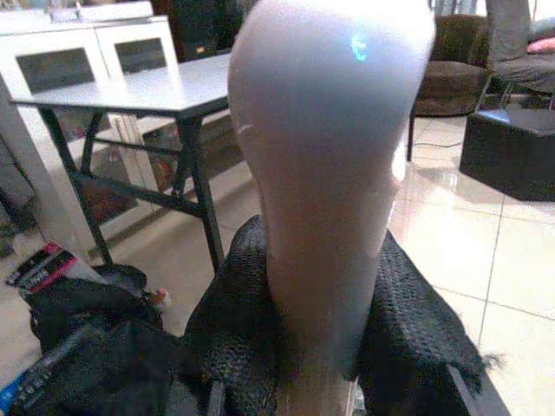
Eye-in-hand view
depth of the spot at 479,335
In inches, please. Approximately 34.4 inches.
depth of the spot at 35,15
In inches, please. Approximately 42.5 inches.
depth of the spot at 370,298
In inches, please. Approximately 2.4 inches.
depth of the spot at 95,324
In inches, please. Approximately 30.2 inches.
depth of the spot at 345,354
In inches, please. Approximately 2.5 inches.
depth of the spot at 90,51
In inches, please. Approximately 48.0 inches.
